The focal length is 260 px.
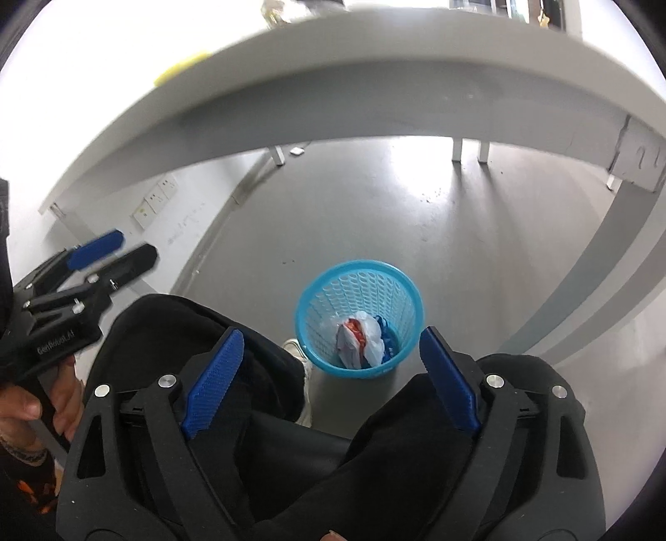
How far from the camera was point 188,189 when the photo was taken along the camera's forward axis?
984mm

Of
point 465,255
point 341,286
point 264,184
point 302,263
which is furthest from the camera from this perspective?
point 264,184

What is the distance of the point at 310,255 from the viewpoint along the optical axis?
983mm

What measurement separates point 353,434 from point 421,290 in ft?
1.61

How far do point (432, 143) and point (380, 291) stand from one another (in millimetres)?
1130

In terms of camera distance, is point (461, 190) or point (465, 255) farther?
point (461, 190)

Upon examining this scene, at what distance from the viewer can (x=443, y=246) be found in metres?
0.87

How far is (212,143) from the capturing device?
0.441 ft

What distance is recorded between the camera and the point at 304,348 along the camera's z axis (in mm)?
503

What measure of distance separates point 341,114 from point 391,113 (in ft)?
0.08

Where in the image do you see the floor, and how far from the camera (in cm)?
[458, 233], 89.2 cm

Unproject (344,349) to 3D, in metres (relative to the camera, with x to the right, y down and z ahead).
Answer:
(0.031, 0.194, 0.563)

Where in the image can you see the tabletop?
[336, 40]

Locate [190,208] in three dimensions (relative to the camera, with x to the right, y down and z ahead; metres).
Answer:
(-0.632, -0.253, 1.015)

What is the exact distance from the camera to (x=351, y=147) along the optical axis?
143.1 centimetres

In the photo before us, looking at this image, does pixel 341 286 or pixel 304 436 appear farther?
pixel 341 286

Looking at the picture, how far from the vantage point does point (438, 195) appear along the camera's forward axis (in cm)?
103.6

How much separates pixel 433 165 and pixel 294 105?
127.5 cm

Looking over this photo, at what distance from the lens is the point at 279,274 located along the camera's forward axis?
964 mm
